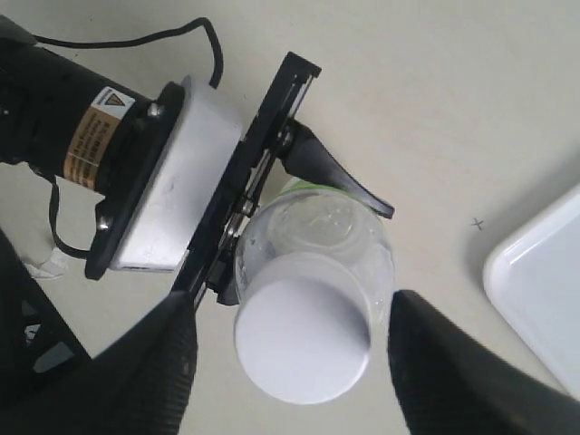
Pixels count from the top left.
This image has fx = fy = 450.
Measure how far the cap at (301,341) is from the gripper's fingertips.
0.3 in
